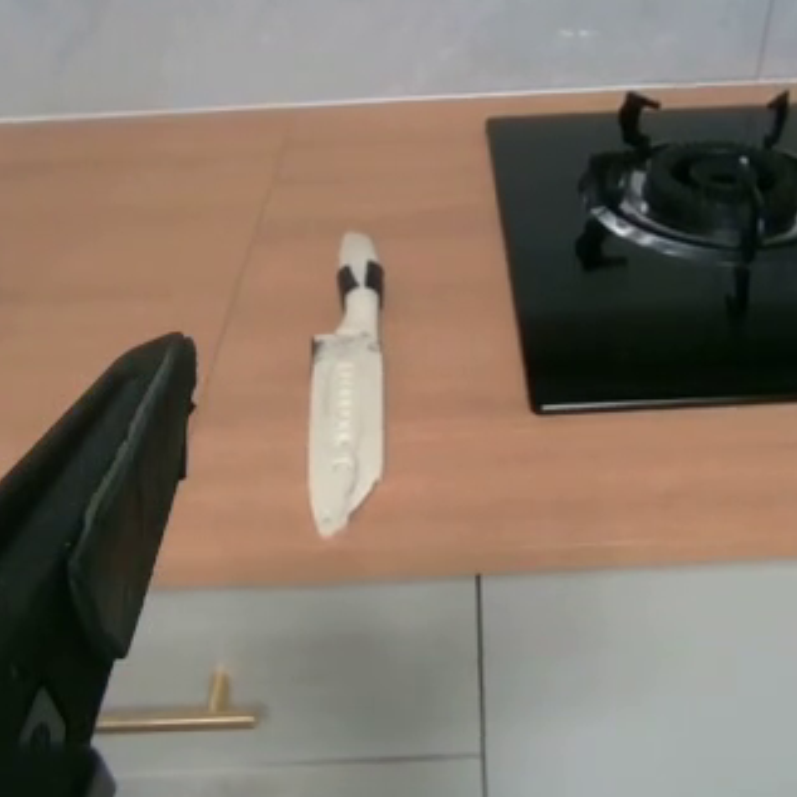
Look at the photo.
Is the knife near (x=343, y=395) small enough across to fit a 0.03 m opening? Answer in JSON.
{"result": false}
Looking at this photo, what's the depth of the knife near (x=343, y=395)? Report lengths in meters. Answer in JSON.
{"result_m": 0.464}
